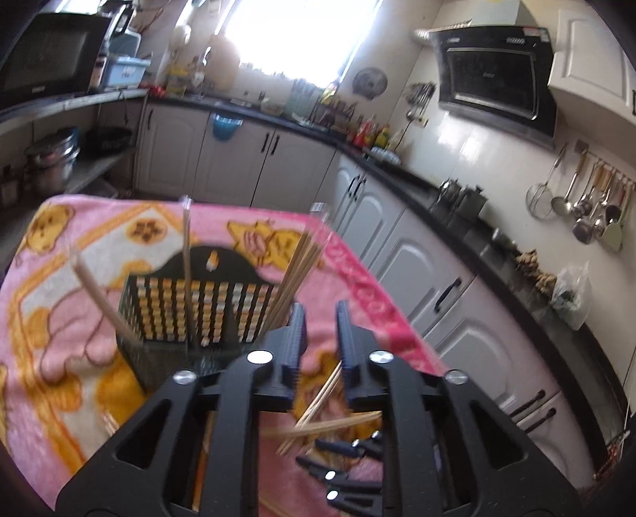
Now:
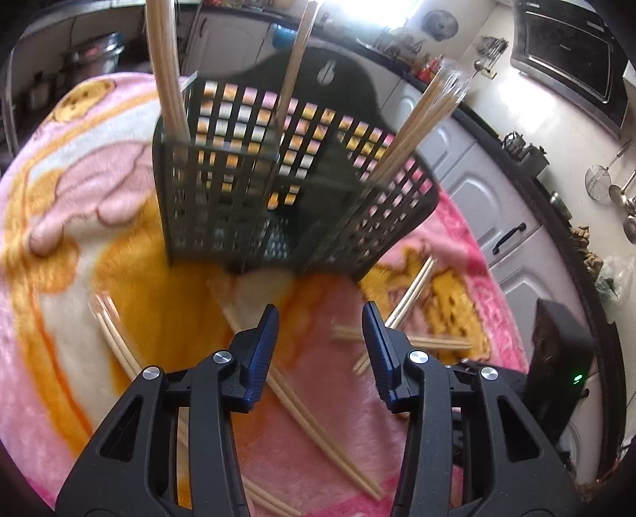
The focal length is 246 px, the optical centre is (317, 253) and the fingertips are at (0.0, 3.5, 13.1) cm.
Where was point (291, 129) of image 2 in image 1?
[201, 301]
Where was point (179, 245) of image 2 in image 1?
[147, 384]
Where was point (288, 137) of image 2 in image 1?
[200, 308]
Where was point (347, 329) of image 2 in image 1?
[269, 429]
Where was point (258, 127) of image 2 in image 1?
[179, 305]
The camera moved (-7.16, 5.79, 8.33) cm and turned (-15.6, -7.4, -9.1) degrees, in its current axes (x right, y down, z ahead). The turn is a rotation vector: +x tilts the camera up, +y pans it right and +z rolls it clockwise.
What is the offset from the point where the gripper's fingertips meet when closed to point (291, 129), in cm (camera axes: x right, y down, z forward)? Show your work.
In image 1: (201, 301)
Lens distortion: too large to triangulate
Depth ≈ 16.6 cm
Right of the camera ≈ -1.9 cm
Down from the camera ≈ -9.2 cm
Offset = (right, down, depth) - fingertips = (-1.9, -9.2, 16.6) - (0.0, 3.5, 13.1) = (-1.9, -12.7, 3.5) cm
Between the fingers? no
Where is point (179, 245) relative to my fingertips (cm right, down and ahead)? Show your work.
In image 1: (147, 384)
Lens distortion: too large to triangulate
Depth ≈ 15.2 cm
Right of the camera ≈ -9.6 cm
Down from the camera ≈ -0.6 cm
Offset = (right, down, depth) - fingertips = (-9.6, -0.6, 15.2) - (0.0, 3.5, 13.1) = (-9.6, -4.1, 2.1) cm
Between the fingers? no
